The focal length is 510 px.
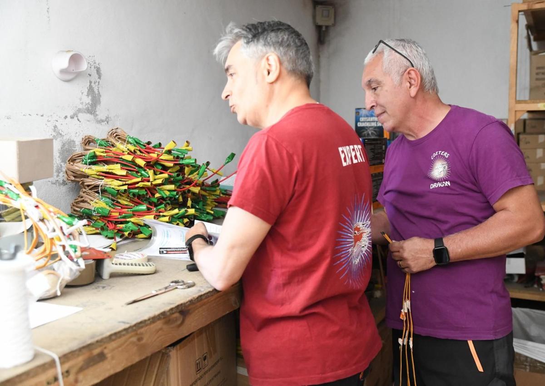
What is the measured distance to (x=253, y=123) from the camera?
1.32 metres

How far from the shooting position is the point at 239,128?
3.22 metres

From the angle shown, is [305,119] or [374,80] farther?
[374,80]

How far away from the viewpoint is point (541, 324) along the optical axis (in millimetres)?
2807

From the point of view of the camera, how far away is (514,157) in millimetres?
1526

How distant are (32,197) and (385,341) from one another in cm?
212

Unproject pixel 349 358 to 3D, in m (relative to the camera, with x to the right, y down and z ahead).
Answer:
(0.19, 0.40, 1.24)

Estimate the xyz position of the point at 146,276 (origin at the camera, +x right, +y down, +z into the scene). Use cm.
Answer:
(-34, 23, 139)

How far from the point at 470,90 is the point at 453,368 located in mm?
2616

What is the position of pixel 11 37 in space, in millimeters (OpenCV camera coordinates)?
(-927, -553, 1819)

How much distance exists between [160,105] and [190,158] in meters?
0.64

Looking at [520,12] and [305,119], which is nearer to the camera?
[305,119]

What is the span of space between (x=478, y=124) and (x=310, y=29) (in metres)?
2.75

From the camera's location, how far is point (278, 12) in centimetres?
360

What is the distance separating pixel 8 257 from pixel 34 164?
0.67 metres

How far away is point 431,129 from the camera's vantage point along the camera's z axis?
170 cm

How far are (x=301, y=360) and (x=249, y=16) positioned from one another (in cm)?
257

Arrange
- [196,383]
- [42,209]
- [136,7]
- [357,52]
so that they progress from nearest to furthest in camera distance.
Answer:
[42,209] → [196,383] → [136,7] → [357,52]

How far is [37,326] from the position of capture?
3.32 feet

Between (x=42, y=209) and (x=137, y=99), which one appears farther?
(x=137, y=99)

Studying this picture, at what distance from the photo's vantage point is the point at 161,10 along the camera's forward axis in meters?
2.52

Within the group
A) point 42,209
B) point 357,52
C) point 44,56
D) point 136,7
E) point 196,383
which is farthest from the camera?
point 357,52

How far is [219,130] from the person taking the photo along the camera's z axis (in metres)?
3.03
